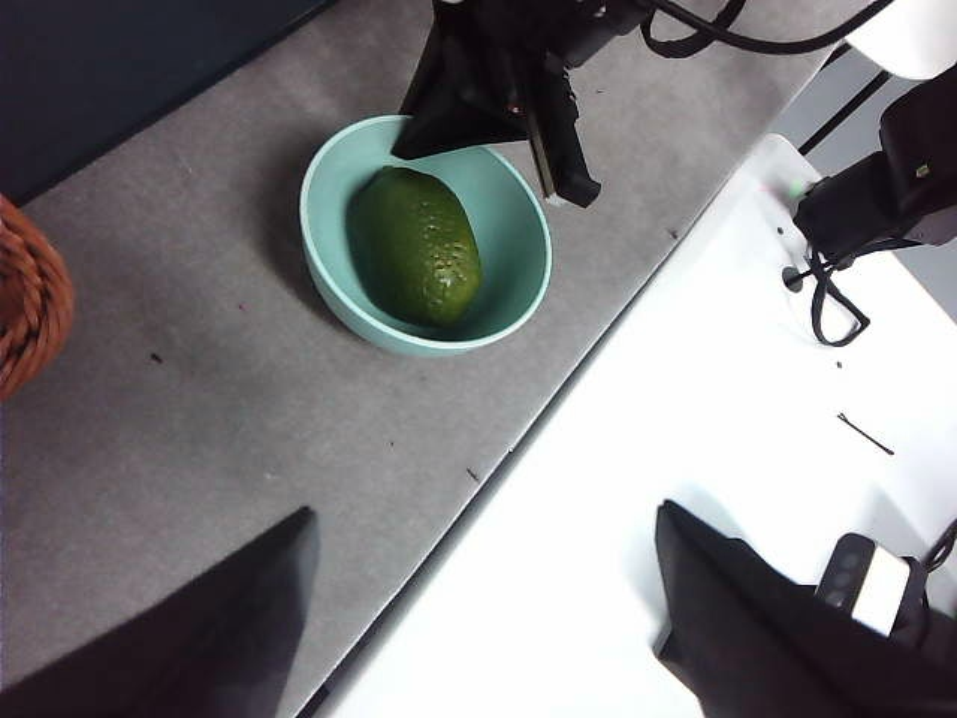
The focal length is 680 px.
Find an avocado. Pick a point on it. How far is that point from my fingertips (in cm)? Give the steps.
Where the fingertips would meet: at (495, 523), depth ~ 12.3 cm
Avocado: at (416, 244), depth ~ 31.9 cm
Forward = object depth - fingertip depth = 31.9 - 12.3 = 19.6 cm
Right of the fingertips ~ -3.5 cm
Down from the fingertips ~ -8.4 cm
Total distance = sqrt(forward**2 + right**2 + down**2) = sqrt(19.6**2 + (-3.5)**2 + (-8.4)**2) = 21.6 cm
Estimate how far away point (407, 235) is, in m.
0.319
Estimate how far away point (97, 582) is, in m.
0.273
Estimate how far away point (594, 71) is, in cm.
46.2
